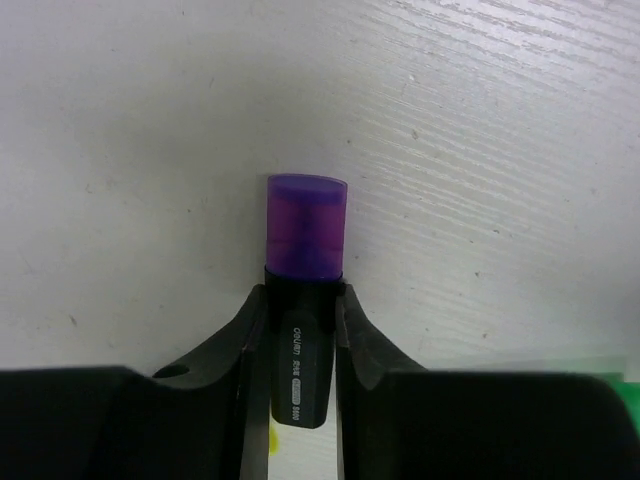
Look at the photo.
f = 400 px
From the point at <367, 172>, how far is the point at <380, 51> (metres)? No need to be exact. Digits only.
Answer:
0.04
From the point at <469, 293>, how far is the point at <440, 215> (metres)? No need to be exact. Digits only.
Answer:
0.03
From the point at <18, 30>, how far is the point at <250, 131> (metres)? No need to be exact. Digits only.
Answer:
0.08
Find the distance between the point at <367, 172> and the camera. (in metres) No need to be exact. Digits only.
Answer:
0.13
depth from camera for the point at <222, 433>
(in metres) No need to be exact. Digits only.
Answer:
0.06
